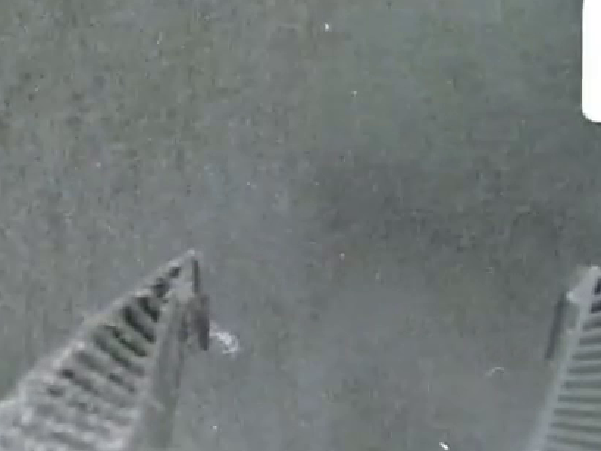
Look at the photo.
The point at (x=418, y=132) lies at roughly 0.19 metres from the camera.
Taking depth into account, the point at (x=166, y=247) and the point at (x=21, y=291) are 0.04 metres apart.
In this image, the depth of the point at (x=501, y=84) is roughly 0.19 metres.
